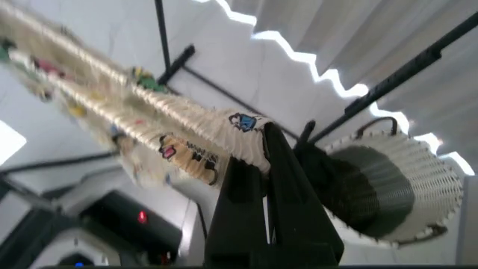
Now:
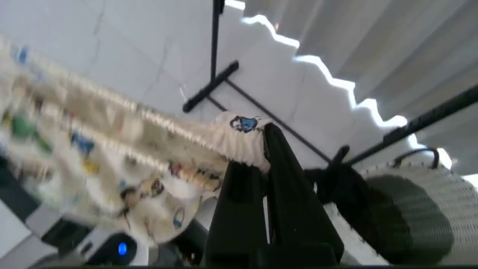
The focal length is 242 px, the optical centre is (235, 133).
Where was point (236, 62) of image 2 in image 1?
[191, 46]
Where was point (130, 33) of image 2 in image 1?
[67, 23]
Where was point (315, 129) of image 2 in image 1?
[280, 107]
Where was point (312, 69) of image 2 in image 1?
[271, 45]
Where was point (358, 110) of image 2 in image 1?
[320, 82]
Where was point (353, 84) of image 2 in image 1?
[314, 56]
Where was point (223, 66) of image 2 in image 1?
[178, 51]
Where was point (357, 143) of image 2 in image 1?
[322, 118]
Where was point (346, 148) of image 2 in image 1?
[312, 123]
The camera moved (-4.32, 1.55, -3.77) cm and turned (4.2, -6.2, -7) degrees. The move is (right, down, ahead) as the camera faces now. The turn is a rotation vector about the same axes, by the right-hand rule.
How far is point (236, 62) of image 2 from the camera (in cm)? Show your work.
Same point in image 1: (191, 46)
Lens distortion: small
With the camera's turn undone = (191, 46) rotated by (-4.2, 6.2, 7) degrees = (228, 63)
Shift in x = 228 − 236 = -8 px, too small to triangulate
Estimated depth ≈ 130.1 cm
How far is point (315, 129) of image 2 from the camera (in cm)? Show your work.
Same point in image 1: (280, 107)
Lens distortion: small
With the camera's turn undone = (280, 107) rotated by (-4.2, 6.2, 7) degrees = (309, 132)
Shift in x = 309 − 315 = -6 px, too small to triangulate
Estimated depth ≈ 124.0 cm
